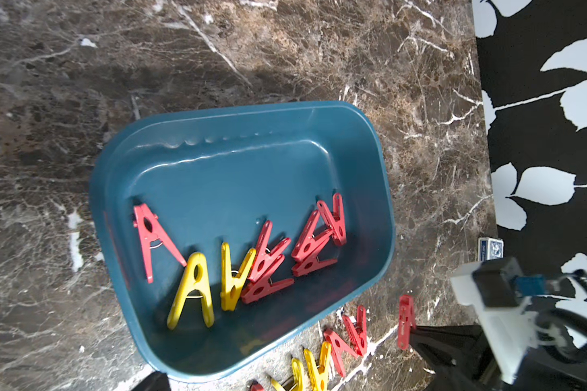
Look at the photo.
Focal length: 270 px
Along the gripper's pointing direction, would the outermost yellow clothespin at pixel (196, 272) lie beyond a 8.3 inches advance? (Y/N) N.
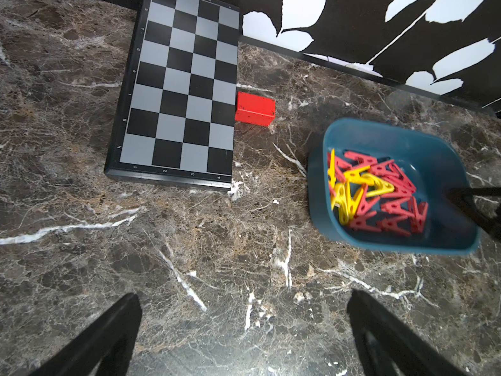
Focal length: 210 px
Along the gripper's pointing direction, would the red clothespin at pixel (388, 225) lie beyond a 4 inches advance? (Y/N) Y.
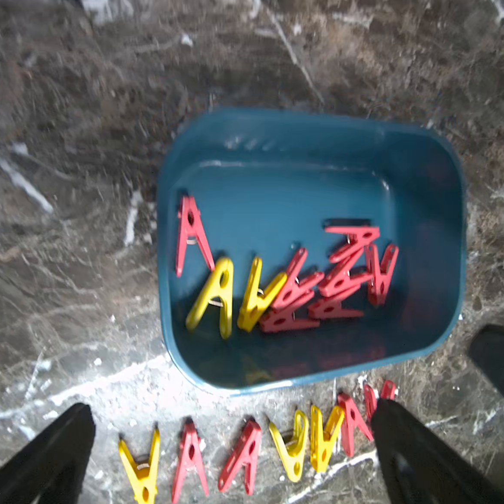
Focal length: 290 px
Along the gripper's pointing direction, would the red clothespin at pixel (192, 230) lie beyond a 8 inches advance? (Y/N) N.
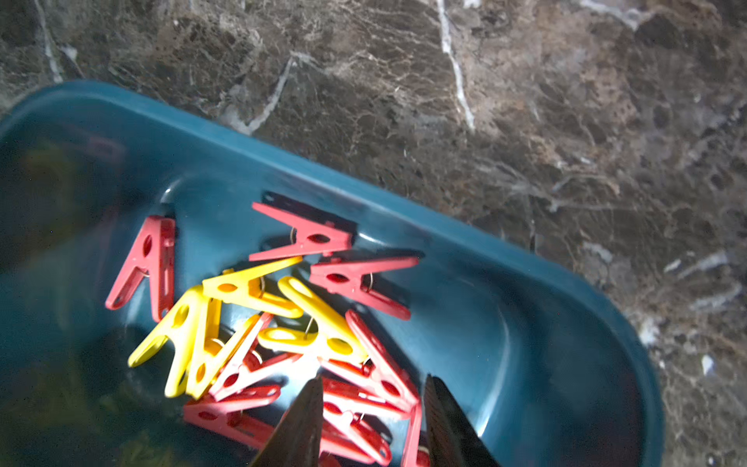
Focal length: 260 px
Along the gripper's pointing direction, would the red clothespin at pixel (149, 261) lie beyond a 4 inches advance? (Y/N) N.
